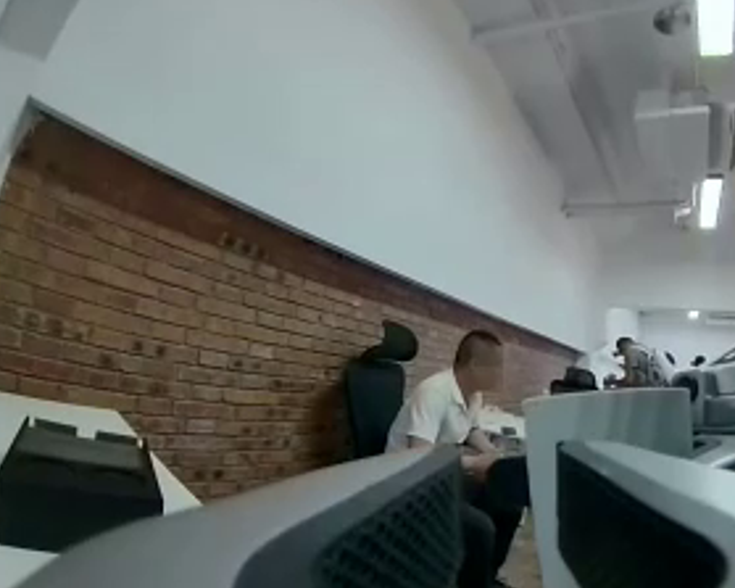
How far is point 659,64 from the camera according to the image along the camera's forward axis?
1.931m

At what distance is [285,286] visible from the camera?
158.7 centimetres

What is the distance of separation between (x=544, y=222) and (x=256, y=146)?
104.33 inches

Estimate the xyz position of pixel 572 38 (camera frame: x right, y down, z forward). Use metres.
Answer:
(1.239, -1.707, 2.047)

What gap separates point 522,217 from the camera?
2854mm

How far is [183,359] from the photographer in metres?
1.325

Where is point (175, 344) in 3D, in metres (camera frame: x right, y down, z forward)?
(-0.613, 0.160, 1.304)

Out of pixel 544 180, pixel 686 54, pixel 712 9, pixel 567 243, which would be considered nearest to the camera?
pixel 712 9

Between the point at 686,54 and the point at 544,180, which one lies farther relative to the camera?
the point at 544,180

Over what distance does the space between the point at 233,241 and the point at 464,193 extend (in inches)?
53.60

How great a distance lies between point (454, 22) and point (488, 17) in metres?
0.239

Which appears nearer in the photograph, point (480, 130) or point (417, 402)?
point (417, 402)

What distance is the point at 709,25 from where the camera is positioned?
115.5cm

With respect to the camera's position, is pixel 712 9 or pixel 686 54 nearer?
pixel 712 9

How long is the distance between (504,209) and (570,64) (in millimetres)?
1128

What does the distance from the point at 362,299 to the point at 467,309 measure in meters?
0.949

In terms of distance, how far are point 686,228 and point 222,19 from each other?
4.229 metres

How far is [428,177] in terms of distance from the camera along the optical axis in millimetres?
1966

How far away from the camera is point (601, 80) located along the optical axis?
2297mm

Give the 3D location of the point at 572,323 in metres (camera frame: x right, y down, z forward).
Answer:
(2.233, 0.359, 3.986)

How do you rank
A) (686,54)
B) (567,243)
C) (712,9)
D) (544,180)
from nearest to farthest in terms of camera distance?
(712,9), (686,54), (544,180), (567,243)

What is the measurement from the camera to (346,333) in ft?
5.994

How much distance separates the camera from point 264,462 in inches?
61.28
